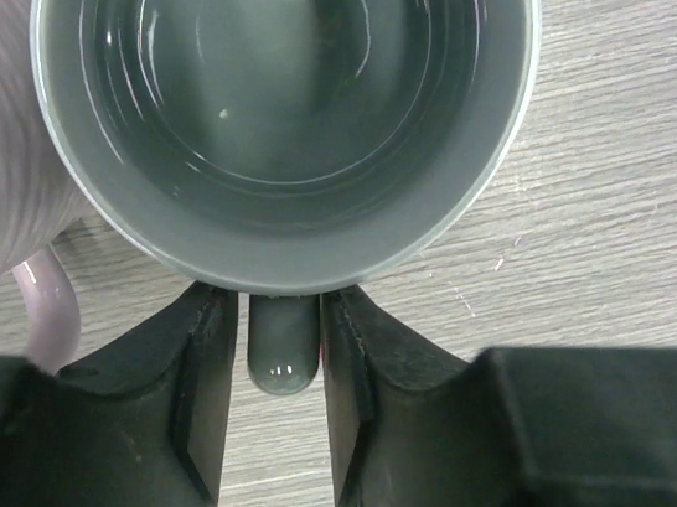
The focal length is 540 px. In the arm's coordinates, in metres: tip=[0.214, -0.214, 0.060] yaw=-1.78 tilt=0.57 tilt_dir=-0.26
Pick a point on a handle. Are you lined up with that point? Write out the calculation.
Handle: pixel (50, 296)
Going straight down, the gripper lands at: (276, 276)
Offset right in the picture ≈ -0.075 m
Offset up in the picture ≈ -0.018 m
Picture right, in the arm's axes = (cos(yaw), sin(yaw)) = (cos(-1.78), sin(-1.78)) = (-0.208, -0.978)
Picture up, in the arm's axes = (-sin(yaw), cos(yaw)) = (0.978, -0.208)
Move = offset right × picture right + offset up × picture up = -0.075 × (-0.208, -0.978) + (-0.018) × (0.978, -0.208) = (-0.002, 0.077) m
Target = tip + move = (0.214, -0.214) + (-0.002, 0.077) = (0.212, -0.137) m
Distance to move = √((-0.002)² + 0.077²) = 0.077 m
Lined up (within 0.02 m)? 0.077 ≥ 0.02, so no
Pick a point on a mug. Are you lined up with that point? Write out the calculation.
Mug: pixel (287, 55)
Going straight down, the gripper lands at: (276, 276)
Offset right in the picture ≈ 0.004 m
Offset up in the picture ≈ 0.059 m
Picture right, in the arm's axes = (cos(yaw), sin(yaw)) = (cos(-1.78), sin(-1.78)) = (-0.208, -0.978)
Picture up, in the arm's axes = (-sin(yaw), cos(yaw)) = (0.978, -0.208)
Move = offset right × picture right + offset up × picture up = 0.004 × (-0.208, -0.978) + 0.059 × (0.978, -0.208) = (0.057, -0.016) m
Target = tip + move = (0.214, -0.214) + (0.057, -0.016) = (0.271, -0.230) m
Distance to move = √(0.057² + (-0.016)²) = 0.059 m
Lined up (within 0.02 m)? 0.059 ≥ 0.02, so no
